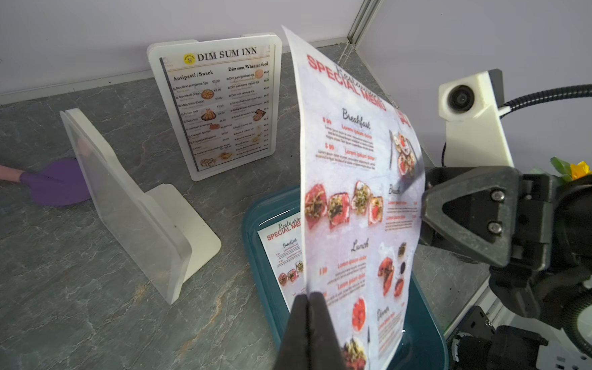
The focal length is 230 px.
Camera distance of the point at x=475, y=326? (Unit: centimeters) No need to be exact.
About 46 centimeters

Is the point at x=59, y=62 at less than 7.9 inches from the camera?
No

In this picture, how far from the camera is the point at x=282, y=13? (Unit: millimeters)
About 553 millimeters

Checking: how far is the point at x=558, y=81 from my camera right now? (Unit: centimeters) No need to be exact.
About 41 centimeters

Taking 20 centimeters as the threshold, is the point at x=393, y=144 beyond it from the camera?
No

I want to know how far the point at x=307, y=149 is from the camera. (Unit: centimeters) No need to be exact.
About 9 centimeters

